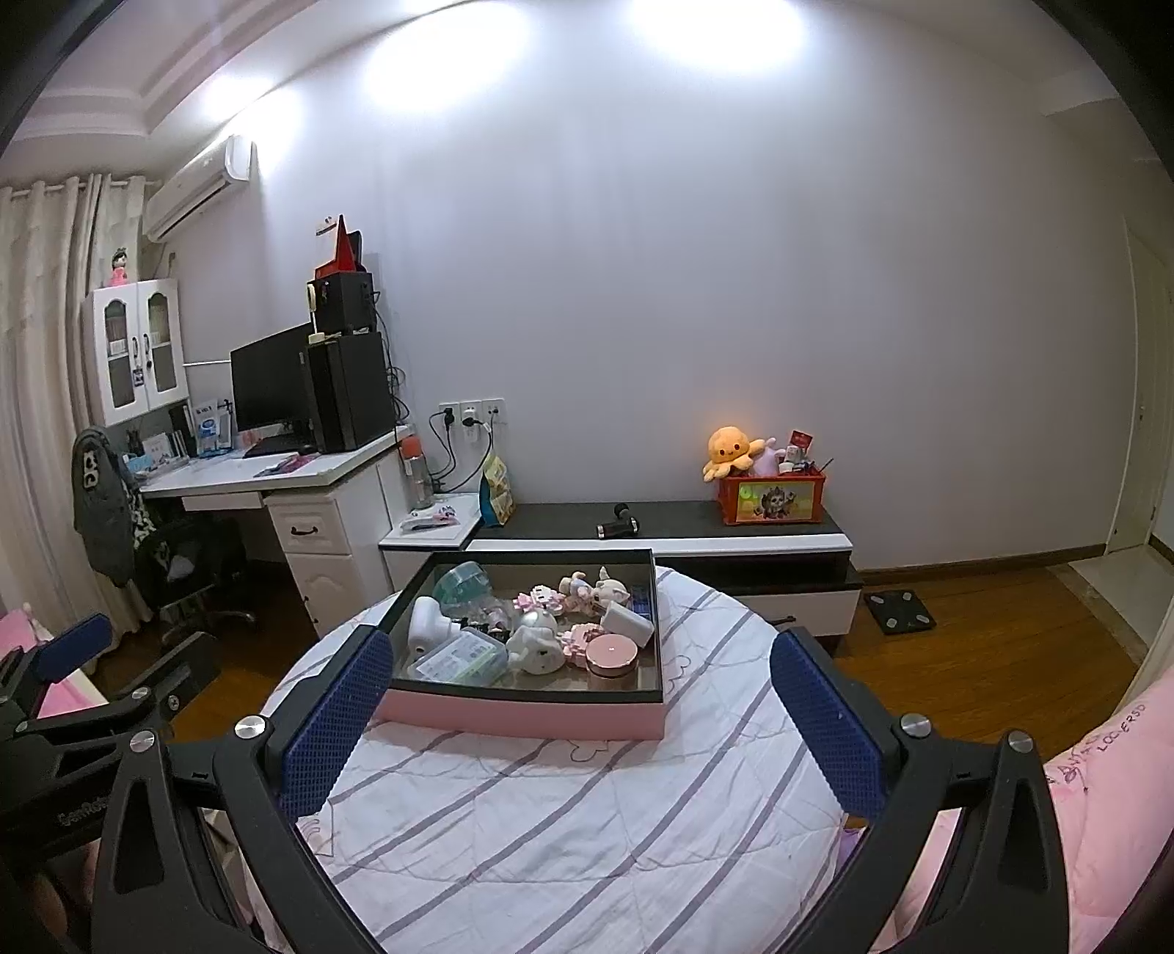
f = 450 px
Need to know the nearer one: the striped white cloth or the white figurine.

striped white cloth

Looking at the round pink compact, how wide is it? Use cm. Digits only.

4.4

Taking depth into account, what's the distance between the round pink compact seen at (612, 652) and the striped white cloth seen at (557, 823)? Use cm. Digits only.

15.3

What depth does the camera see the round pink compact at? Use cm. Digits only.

37.2

